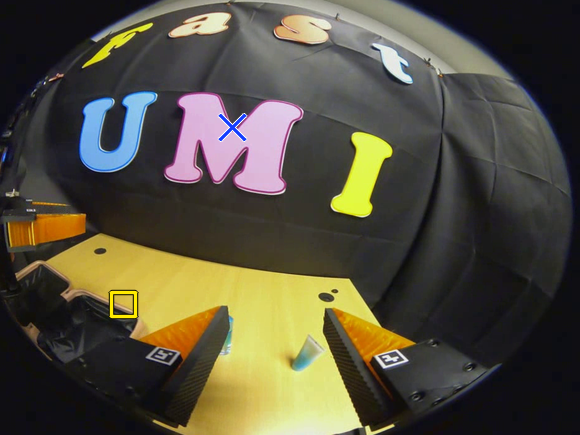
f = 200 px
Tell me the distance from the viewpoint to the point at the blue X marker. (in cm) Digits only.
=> 49.2
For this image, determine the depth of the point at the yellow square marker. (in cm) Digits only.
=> 33.1
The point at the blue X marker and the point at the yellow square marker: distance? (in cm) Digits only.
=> 63.5
